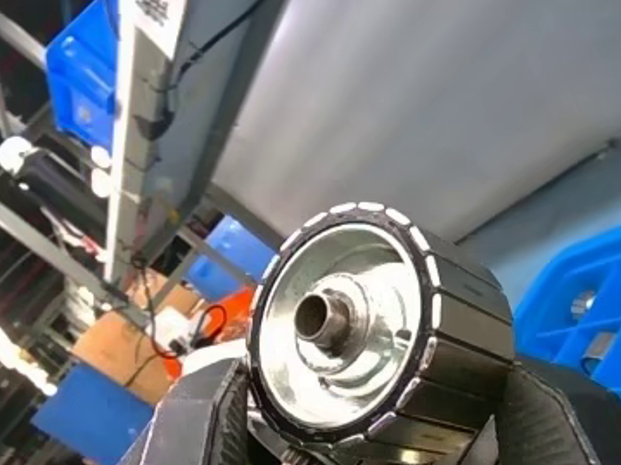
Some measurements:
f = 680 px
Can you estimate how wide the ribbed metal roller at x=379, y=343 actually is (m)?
about 0.043 metres
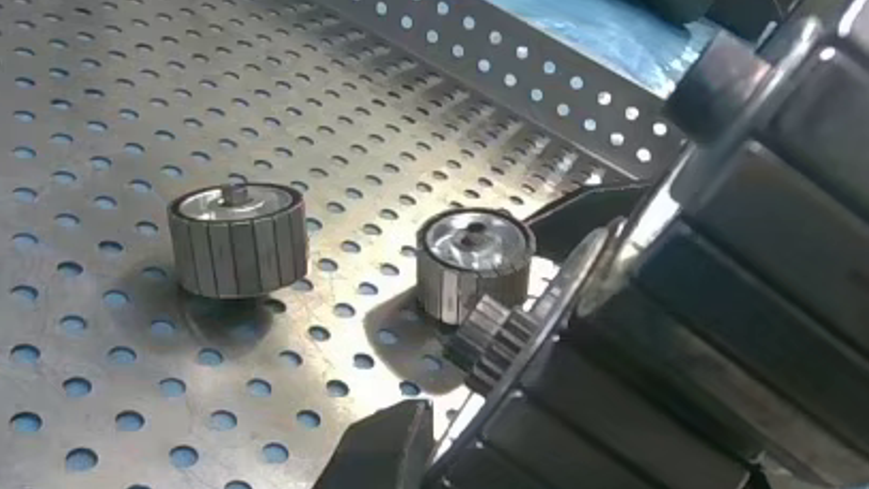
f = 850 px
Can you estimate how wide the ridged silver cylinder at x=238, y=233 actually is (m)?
about 0.033 metres
